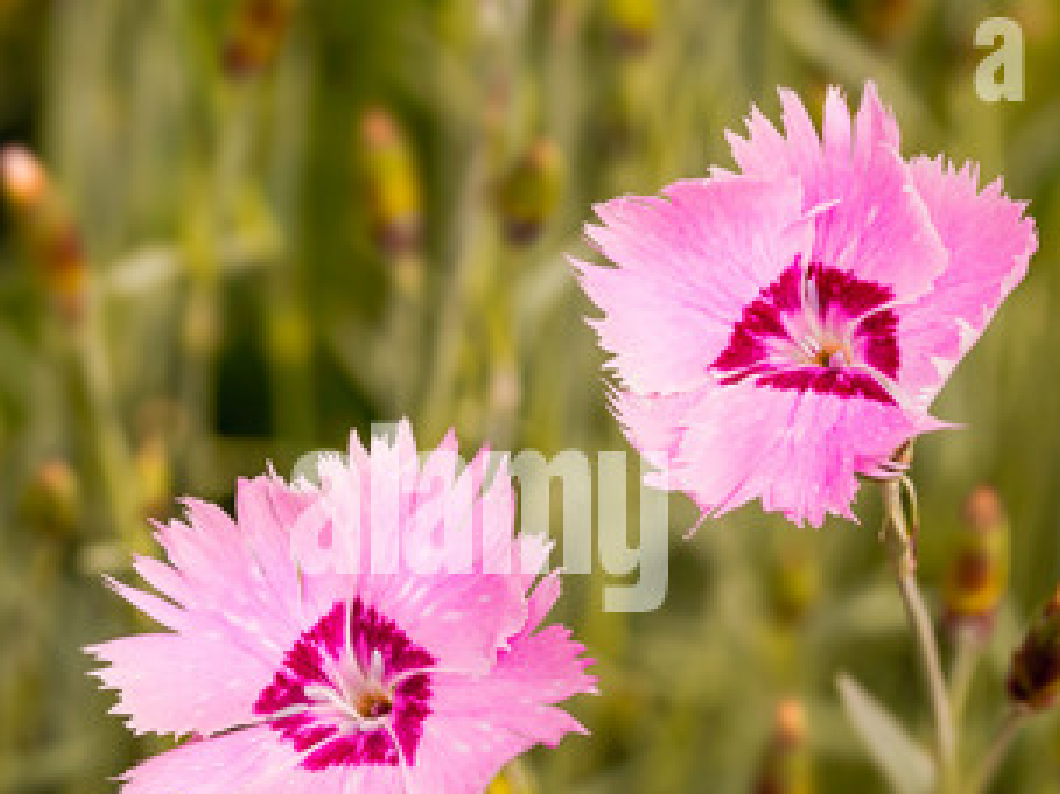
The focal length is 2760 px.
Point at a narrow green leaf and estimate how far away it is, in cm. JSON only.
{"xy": [890, 750], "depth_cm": 21.5}
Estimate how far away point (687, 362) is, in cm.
18.0
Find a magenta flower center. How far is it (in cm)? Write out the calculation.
Position in the image: (351, 690)
Endpoints: (288, 739), (414, 645)
Size in pixels = √((414 - 288)² + (739 - 645)²) = 157 px
Actual size ≈ 1.0 cm
Distance from the camera = focal length · actual size / size in pixels = 2760 · 1.0 / 157 = 17.6 cm
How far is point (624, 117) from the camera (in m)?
0.27
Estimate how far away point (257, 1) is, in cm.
26.9
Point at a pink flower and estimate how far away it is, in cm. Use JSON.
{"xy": [337, 683], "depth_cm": 18.3}
